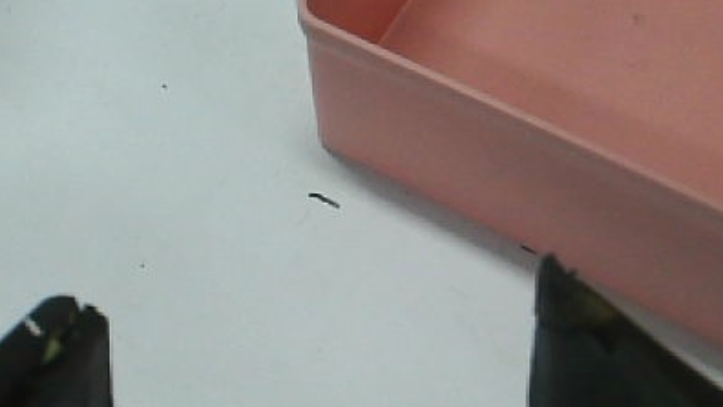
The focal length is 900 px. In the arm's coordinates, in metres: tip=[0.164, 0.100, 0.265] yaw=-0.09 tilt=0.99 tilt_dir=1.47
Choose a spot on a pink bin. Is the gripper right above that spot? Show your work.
Pink bin: at (597, 26)
Spot straight below the gripper: below the image
Gap right in the image: about 0.155 m
Gap up in the image: about 0.270 m
Image right, in the arm's axes = (cos(yaw), sin(yaw)) = (cos(-0.09), sin(-0.09)) = (0.996, -0.090)
Image up, in the arm's axes = (-sin(yaw), cos(yaw)) = (0.090, 0.996)
Move = gap right * image right + gap up * image up = 0.155 * (0.996, -0.090) + 0.270 * (0.090, 0.996) = (0.179, 0.255) m
Target = tip + move = (0.164, 0.100) + (0.179, 0.255) = (0.343, 0.355) m
Length of the move = sqrt(0.179^2 + 0.255^2) = 0.312 m
Lined up (within 0.02 m)? 0.312 >= 0.02, so no
